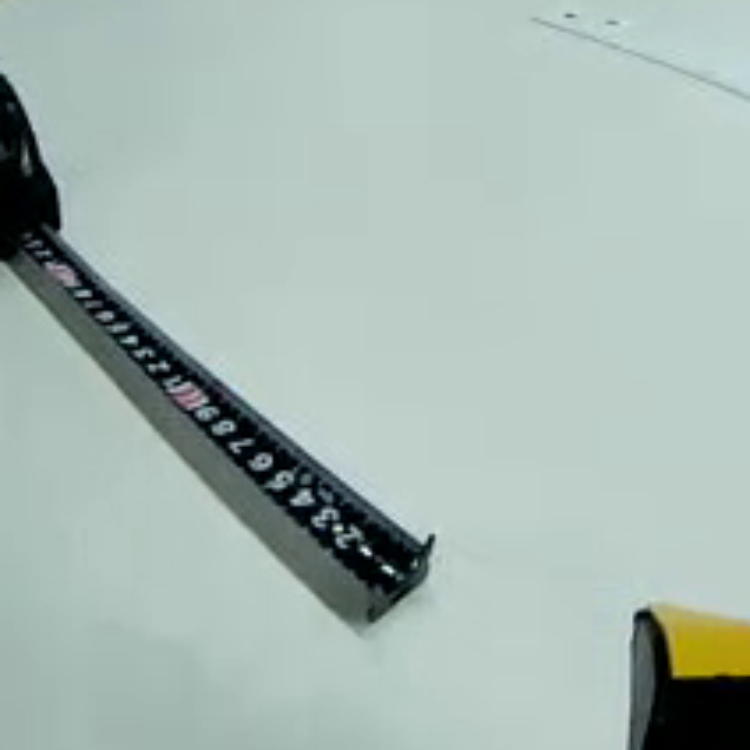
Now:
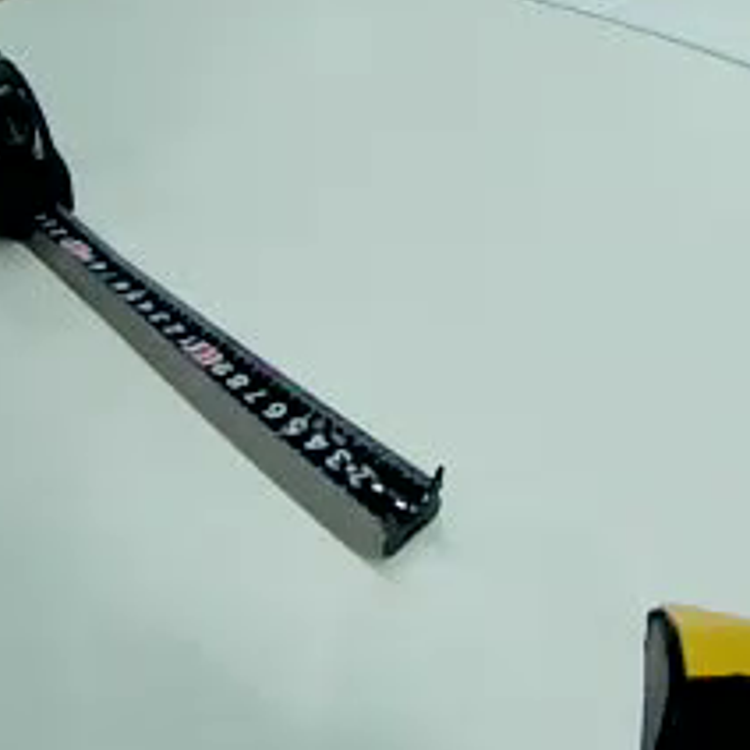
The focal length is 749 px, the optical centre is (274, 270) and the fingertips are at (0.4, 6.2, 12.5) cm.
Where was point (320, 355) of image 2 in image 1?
[309, 402]
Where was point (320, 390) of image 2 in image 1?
[307, 444]
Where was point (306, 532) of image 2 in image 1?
[289, 589]
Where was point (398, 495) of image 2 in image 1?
[386, 560]
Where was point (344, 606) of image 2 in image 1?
[329, 656]
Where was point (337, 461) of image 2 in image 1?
[324, 520]
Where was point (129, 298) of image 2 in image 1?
[113, 331]
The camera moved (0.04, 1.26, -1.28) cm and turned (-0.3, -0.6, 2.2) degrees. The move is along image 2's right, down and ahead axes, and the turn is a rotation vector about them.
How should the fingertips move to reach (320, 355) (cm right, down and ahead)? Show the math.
In image 1: (309, 402)
Lens distortion: small
Corrected for the turn = (309, 402) rotated by (0.3, 0.6, -2.2) degrees = (322, 396)
Parallax in y = 396 − 355 = 41 px
Pixels from centre = 396 − 270 = 126 px
Depth = (focal length × move down − pixels from centre × move ahead) / parallax = (749 × 1.26 − 126 × (-1.28)) / 41 = (943.74 − (-161.28)) / 41 = 1105.02 / 41 = 27.0 cm
Right of the camera = (x − centre x) × depth / focal length = (320 − 274) × 27.0 / 749 = 1.7 cm
Down from the camera = (y − centre y) × depth / focal length = (355 − 270) × 27.0 / 749 = 3.1 cm
Offset = (right, down, depth) − fingertips = (1.7, 3.1, 27.0) − (0.4, 6.2, 12.5) = (1.3, -3.1, 14.5) cm
Would the fingertips close on that exact spot? no
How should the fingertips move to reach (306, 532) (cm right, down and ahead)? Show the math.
In image 1: (289, 589)
Lens distortion: too large to triangulate
Depth ≈ 22.0 cm
Right of the camera ≈ 1.0 cm
Down from the camera ≈ 8.1 cm
Offset = (right, down, depth) − fingertips = (1.0, 8.1, 22.0) − (0.4, 6.2, 12.5) = (0.6, 1.9, 9.5) cm
Would the fingertips close on that exact spot? no
